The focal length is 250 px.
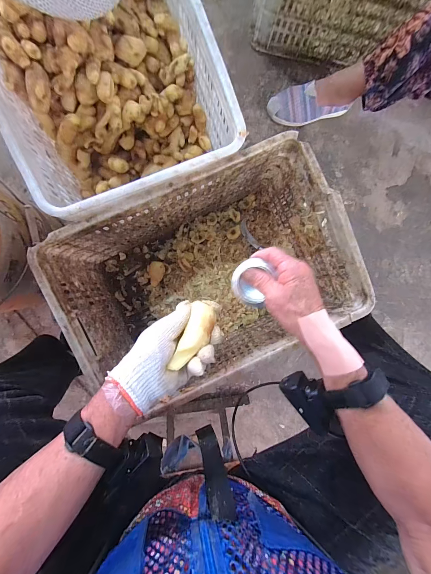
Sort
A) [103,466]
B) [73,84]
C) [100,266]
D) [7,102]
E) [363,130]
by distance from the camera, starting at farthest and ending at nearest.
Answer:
1. [363,130]
2. [100,266]
3. [73,84]
4. [7,102]
5. [103,466]

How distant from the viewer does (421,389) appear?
320mm

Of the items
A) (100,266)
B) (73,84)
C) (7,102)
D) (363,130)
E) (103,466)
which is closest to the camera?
(103,466)

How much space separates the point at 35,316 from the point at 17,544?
1.916 feet

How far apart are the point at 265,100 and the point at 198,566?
925mm

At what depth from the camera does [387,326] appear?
76.5 centimetres

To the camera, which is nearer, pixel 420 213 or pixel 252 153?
pixel 252 153

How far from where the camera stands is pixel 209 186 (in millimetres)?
485

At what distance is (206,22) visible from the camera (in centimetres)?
41.3

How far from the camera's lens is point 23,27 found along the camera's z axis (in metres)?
0.432

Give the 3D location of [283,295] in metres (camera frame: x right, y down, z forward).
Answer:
(0.078, 0.010, 0.289)

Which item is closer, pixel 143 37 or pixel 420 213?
pixel 143 37

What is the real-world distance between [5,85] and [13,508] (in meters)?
0.623

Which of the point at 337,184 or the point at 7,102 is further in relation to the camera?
the point at 337,184

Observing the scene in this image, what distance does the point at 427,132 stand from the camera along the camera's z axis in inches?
29.47

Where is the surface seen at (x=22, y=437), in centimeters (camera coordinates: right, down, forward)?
(-21.1, 16.6, 27.8)

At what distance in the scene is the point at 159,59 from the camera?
1.737 ft

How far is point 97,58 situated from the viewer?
470 mm

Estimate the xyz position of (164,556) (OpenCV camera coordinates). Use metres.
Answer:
(-0.046, 0.245, 0.230)

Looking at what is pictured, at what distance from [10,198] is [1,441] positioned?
1.412ft

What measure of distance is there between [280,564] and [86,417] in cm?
22.8

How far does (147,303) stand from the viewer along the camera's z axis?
0.681 metres
